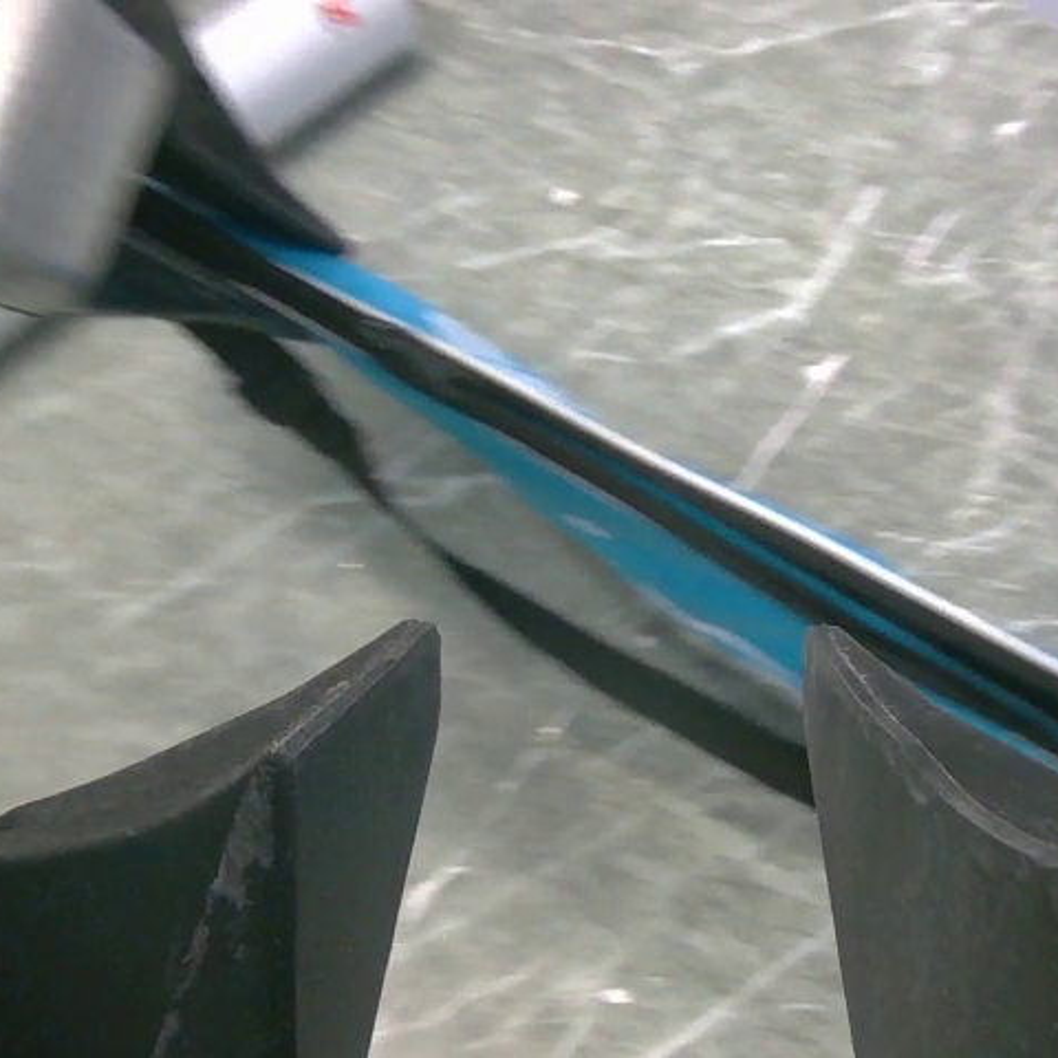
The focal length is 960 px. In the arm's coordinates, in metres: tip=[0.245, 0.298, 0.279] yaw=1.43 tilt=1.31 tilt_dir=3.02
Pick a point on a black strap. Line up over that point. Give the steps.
Black strap: at (283, 391)
Where the gripper would land: (700, 847)
Error right in the image ≈ -0.115 m
Error up in the image ≈ 0.112 m
Image right, in the arm's axes = (cos(yaw), sin(yaw)) = (cos(1.43), sin(1.43)) = (0.140, 0.990)
Image up, in the arm's axes = (-sin(yaw), cos(yaw)) = (-0.990, 0.140)
Move = error right × image right + error up × image up = -0.115 × (0.140, 0.990) + 0.112 × (-0.990, 0.140) = (-0.127, -0.098) m
New position = tip + move = (0.245, 0.298) + (-0.127, -0.098) = (0.118, 0.200) m
Length of the move = √((-0.127)² + (-0.098)²) = 0.160 m
Lined up before the move (within 0.02 m)? 0.160 ≥ 0.02, so no
